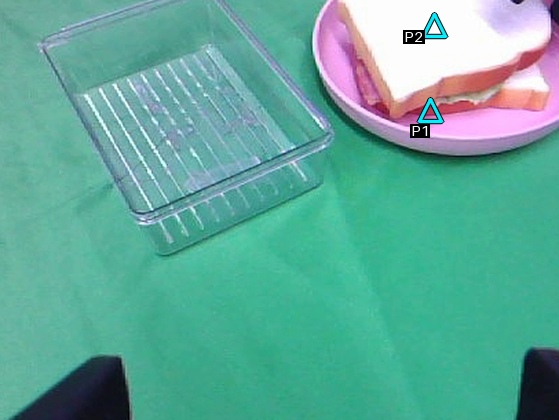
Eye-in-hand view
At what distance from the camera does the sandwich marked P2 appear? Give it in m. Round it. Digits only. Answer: 0.48
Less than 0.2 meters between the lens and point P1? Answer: No.
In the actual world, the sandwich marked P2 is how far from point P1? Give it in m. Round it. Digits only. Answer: 0.06
